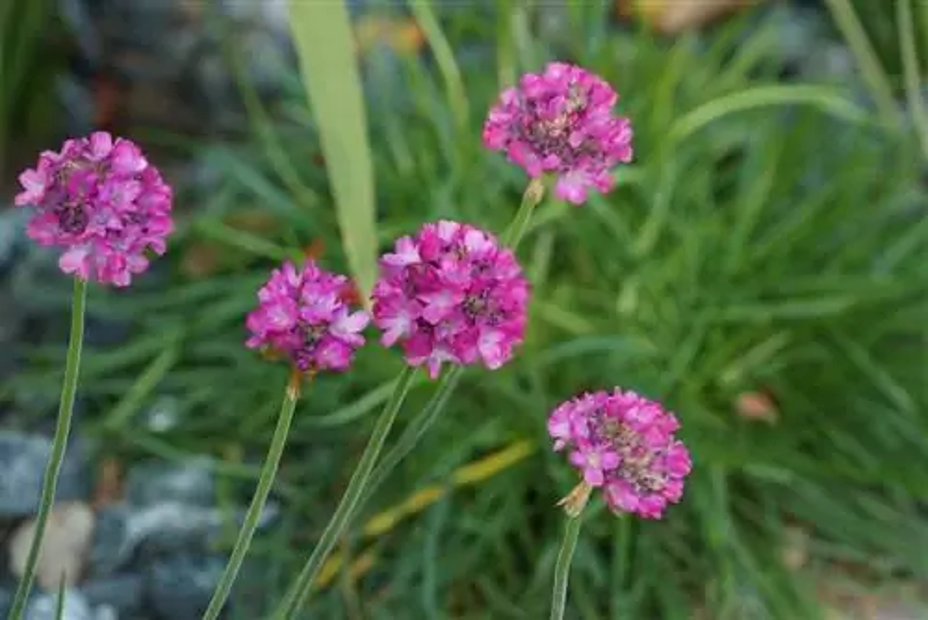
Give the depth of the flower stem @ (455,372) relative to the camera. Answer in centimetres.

about 36.5 cm

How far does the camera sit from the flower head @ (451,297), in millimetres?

about 333 mm

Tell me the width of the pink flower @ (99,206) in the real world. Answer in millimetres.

about 22 mm

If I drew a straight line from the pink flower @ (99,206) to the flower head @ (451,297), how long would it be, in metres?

about 0.051 m

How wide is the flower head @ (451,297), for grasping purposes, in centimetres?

about 2.1 cm

